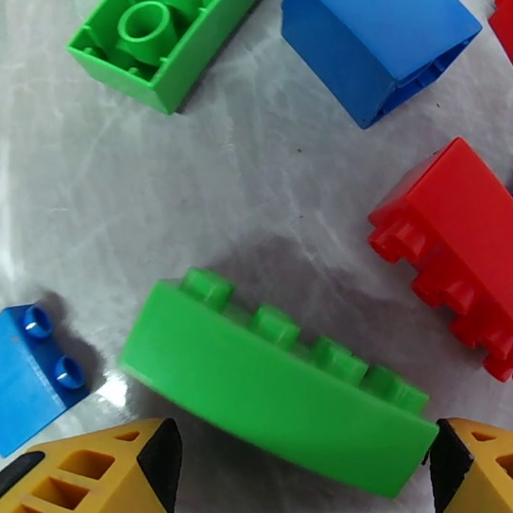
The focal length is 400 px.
Prompt: Tell me how far the end effector's fingertips are from the long green brick seen at x=279, y=388. In cm, please. Just the number.
Response: 2.9

